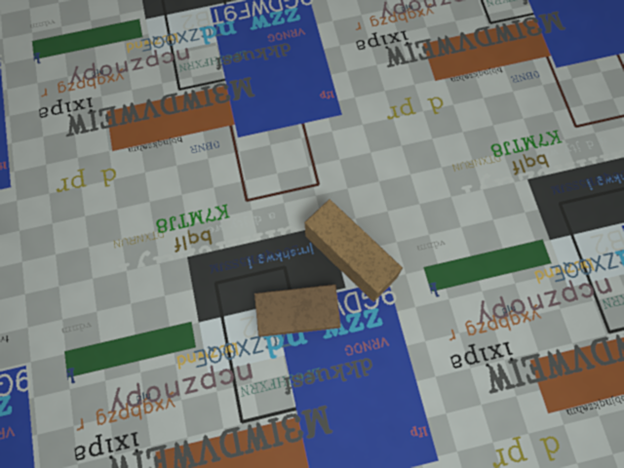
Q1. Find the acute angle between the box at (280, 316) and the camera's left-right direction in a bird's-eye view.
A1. ~6 deg

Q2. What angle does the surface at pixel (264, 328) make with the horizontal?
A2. ~1 deg

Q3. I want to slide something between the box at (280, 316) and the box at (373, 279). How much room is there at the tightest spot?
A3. ~0.014 meters

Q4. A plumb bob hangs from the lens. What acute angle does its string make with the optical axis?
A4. ~17 deg

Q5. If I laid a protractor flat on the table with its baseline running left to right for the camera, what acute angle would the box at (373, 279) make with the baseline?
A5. ~45 deg

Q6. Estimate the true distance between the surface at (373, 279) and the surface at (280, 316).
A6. ~0.081 meters

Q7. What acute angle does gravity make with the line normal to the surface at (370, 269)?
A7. ~0 deg

